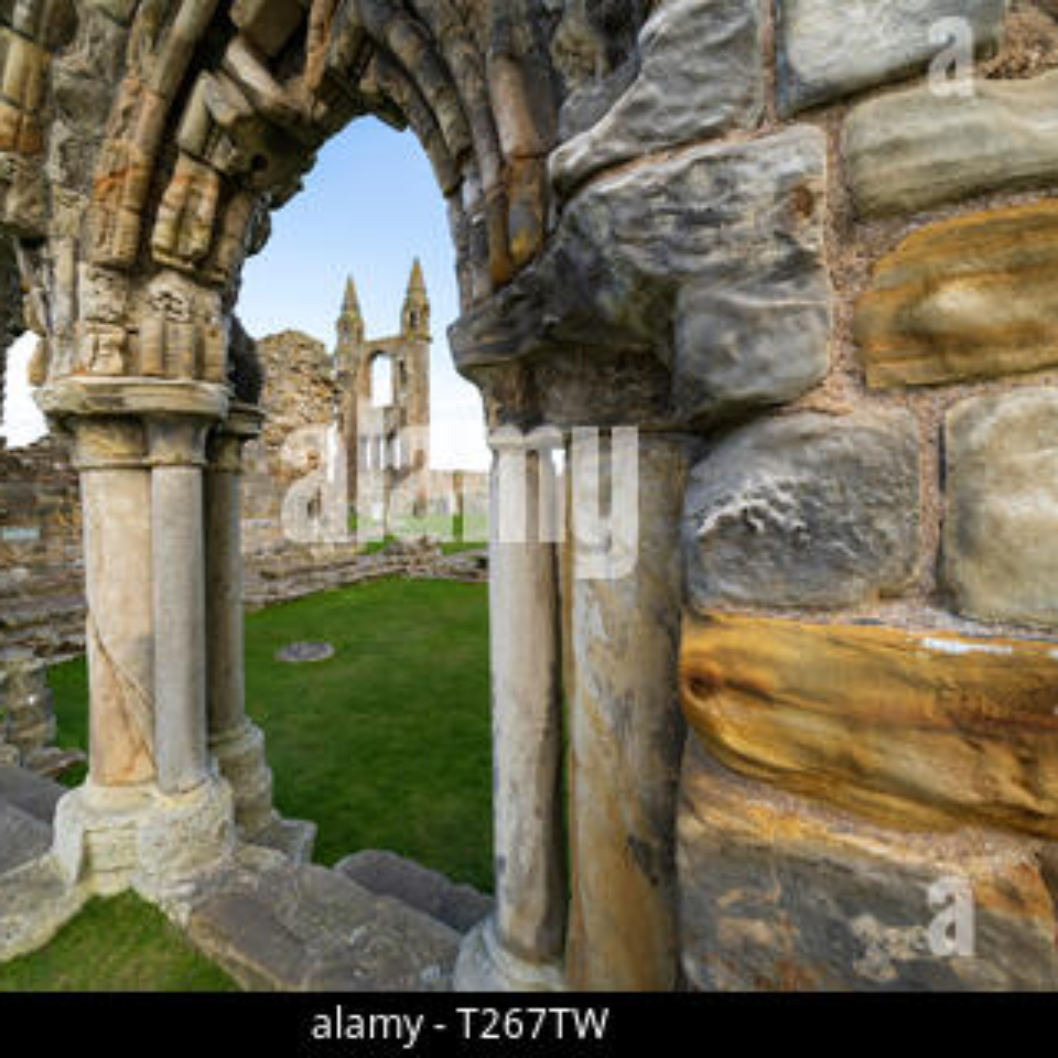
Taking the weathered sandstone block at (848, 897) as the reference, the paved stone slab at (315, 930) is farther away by 963 mm.
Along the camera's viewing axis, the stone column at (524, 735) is 1249 mm out.
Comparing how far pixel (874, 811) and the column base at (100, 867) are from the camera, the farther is the column base at (100, 867).
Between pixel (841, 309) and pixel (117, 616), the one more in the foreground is pixel (841, 309).
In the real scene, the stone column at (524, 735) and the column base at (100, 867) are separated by 1373 mm, point to point.
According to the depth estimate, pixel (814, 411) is 780 mm from the camera.
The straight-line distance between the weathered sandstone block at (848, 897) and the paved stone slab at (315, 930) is 1332 mm.
